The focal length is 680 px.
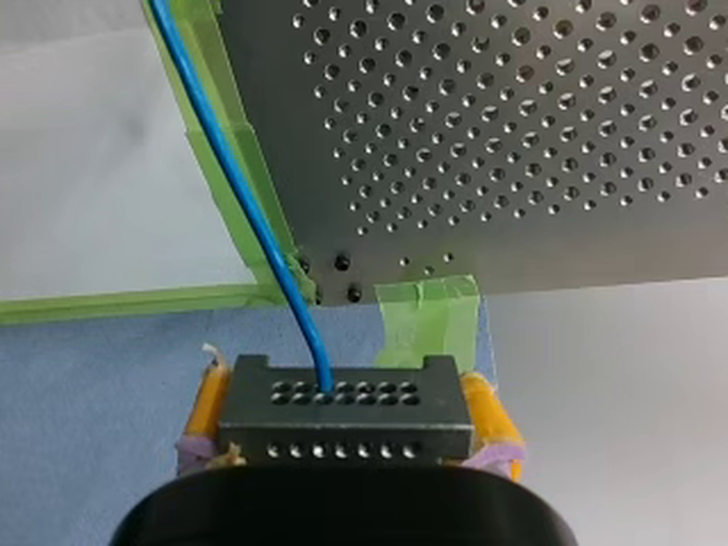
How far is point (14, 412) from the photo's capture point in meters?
0.66

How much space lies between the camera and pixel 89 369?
64.8cm

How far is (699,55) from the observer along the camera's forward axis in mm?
351

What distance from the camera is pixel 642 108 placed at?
0.37m

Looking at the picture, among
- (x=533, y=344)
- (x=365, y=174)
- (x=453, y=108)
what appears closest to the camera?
(x=453, y=108)

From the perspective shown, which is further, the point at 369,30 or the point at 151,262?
the point at 151,262

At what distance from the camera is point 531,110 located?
1.250 feet

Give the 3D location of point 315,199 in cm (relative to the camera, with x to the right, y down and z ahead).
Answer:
(-3.2, -4.8, 44.1)

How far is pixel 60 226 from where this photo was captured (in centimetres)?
49.8

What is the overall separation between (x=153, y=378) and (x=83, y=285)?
0.15 metres

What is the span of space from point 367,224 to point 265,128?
91 millimetres

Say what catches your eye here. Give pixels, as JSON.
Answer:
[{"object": "connector", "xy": [346, 422]}, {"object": "blue cable", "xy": [230, 176]}]

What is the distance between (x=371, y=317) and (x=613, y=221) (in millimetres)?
245

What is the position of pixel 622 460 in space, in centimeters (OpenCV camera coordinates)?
(26.7, 19.5, 71.9)

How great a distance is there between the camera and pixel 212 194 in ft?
1.47

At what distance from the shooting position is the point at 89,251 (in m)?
0.51

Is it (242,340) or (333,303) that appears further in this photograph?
(242,340)

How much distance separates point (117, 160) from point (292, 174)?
118 millimetres
